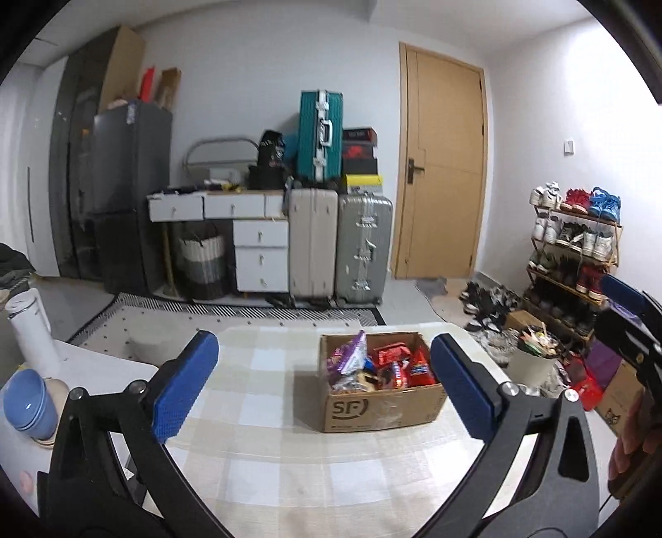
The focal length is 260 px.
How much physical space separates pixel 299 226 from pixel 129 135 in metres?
1.665

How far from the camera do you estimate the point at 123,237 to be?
1699 millimetres

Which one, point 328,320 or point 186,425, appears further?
point 328,320

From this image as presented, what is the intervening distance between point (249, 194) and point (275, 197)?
0.187 metres

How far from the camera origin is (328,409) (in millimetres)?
387

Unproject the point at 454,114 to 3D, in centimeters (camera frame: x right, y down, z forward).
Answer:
(139.2, -155.5, 212.2)

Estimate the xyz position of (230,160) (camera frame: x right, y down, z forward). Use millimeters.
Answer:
(-845, -915, 2088)

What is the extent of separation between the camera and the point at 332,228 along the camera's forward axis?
1763 mm

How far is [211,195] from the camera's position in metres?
1.673

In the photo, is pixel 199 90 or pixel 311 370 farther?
pixel 199 90

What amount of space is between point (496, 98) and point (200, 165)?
3316 mm

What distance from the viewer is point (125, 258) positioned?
1.752 metres

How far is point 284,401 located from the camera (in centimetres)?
48.4

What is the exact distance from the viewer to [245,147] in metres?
2.067

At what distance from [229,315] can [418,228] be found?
1940mm

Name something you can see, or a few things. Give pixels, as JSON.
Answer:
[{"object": "shoe rack", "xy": [575, 257]}, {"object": "white side table", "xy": [104, 368]}, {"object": "white jug", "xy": [29, 327]}]

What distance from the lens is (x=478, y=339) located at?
137.4 cm

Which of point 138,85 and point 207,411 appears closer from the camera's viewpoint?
point 207,411
